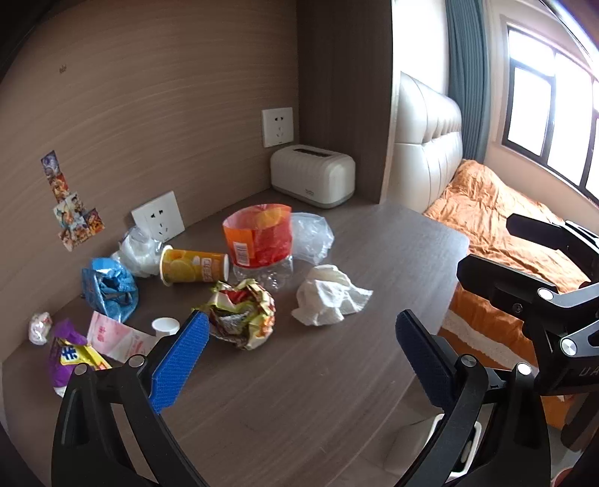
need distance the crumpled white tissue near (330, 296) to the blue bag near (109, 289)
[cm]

Somewhere around 27.3 cm.

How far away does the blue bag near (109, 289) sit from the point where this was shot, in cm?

Its depth is about 21.5 cm.

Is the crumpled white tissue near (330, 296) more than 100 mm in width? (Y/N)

N

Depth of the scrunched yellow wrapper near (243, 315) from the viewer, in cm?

It's 20.3 cm away.

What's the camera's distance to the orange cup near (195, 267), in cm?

Roughly 27.4 cm from the viewpoint.

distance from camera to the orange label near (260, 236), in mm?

The depth is 233 mm.

